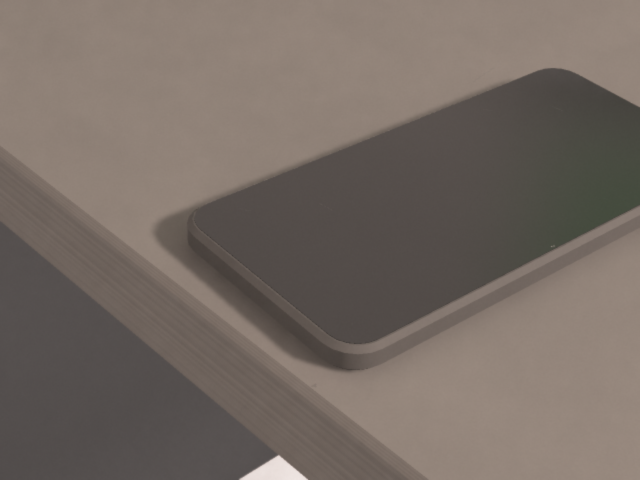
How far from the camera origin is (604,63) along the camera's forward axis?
45.7cm

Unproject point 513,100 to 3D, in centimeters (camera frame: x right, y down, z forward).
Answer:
(6.2, -4.4, 41.6)

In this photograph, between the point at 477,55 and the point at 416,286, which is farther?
the point at 477,55

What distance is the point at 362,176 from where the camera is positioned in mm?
376

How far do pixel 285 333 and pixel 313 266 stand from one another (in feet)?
0.067

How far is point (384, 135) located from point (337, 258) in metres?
0.065

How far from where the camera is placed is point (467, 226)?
359mm

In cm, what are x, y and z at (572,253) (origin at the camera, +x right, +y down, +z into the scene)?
(6.9, 0.4, 35.6)

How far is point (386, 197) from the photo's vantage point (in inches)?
14.49

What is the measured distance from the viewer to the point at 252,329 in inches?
13.06

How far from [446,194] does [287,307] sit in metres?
0.069

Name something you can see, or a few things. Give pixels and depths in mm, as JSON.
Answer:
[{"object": "phone", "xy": [431, 216], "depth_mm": 362}]

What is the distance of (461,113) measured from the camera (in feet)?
1.339

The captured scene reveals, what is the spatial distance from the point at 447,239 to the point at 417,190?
0.024m

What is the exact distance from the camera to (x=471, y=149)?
1.283ft

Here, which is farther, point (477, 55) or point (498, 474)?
point (477, 55)

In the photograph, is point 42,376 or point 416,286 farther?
point 42,376

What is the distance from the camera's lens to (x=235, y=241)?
348 millimetres
